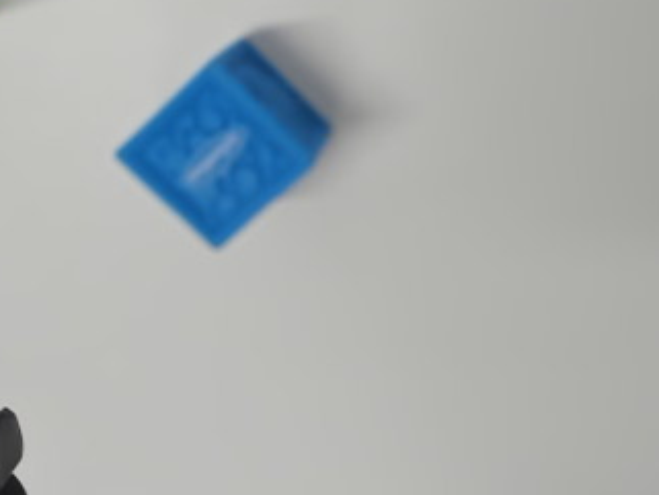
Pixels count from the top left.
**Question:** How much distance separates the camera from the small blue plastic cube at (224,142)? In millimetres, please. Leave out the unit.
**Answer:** 391

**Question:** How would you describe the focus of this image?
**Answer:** The image is noticeably blurred, and fine details are indistinct.

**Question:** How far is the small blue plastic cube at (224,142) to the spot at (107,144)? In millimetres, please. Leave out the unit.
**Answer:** 79

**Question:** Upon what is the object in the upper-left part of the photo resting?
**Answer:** A plain, pale surface

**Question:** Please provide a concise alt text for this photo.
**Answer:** A blue cube with raised patterns rests on a plain, light-coloured surface, with a dark object partly visible at the lower-left edge.

